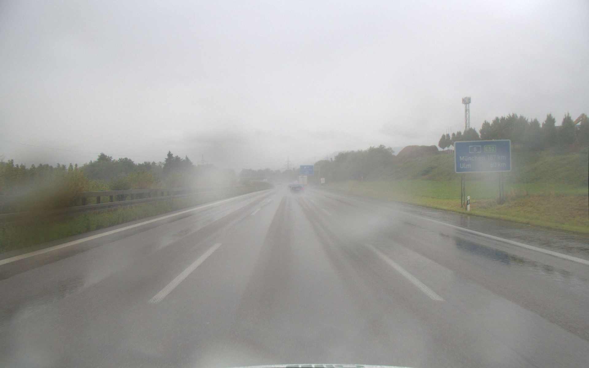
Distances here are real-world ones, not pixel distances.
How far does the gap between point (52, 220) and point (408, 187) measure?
23102mm

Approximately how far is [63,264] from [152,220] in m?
10.9

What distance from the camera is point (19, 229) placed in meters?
11.7

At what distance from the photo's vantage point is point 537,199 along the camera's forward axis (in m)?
28.6

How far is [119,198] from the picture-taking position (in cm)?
2142

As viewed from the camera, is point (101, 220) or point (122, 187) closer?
point (101, 220)

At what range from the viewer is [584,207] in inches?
904

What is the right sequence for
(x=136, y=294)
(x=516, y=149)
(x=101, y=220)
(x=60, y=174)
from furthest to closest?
1. (x=516, y=149)
2. (x=101, y=220)
3. (x=60, y=174)
4. (x=136, y=294)

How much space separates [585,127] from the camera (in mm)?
59686

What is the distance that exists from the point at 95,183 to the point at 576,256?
1872cm

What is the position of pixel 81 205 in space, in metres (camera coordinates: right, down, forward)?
(-7.42, 0.80, 16.87)

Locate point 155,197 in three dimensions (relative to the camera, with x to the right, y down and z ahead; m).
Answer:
(-7.29, 0.79, 25.05)

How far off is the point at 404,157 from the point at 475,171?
452 cm

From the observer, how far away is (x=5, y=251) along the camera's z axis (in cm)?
1086

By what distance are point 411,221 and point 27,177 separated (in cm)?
2400

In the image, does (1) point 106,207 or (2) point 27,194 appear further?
(1) point 106,207

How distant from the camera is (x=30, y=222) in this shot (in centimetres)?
1224

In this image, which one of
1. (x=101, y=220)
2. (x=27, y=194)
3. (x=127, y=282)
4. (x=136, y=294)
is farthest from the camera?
(x=101, y=220)

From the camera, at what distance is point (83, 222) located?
15.2m

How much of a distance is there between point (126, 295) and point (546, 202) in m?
25.5

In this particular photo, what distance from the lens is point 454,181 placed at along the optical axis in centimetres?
2740

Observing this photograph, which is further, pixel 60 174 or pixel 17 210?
pixel 60 174

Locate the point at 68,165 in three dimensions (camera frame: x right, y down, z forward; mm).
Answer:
(-7473, -471, 16015)
